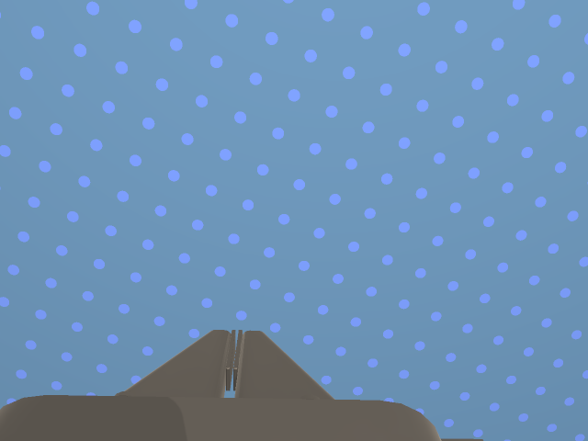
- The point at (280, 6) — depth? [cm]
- Depth: 23.1 centimeters.
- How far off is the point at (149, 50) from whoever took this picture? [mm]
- About 235 millimeters.
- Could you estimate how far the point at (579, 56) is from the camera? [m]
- About 0.241 meters from the camera.
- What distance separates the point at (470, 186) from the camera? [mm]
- Its depth is about 258 millimeters.
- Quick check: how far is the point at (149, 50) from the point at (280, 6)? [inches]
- Looks like 2.2 inches.
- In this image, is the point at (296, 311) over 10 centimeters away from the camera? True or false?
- True.
